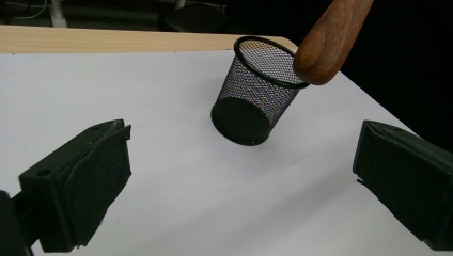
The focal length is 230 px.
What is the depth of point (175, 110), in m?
0.286
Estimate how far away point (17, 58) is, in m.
0.261
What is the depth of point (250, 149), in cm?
28.4
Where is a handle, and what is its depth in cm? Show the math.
Location: (327, 43)
Edges: (314, 26), (351, 48)
Size in pixels = sqrt((351 - 314)**2 + (48 - 26)**2) = 43 px
Actual size ~ 2.7 cm
Distance = focal length * actual size / size in pixels = 230 * 2.7 / 43 = 14.4 cm
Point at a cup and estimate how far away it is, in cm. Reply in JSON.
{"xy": [263, 84], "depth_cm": 22.2}
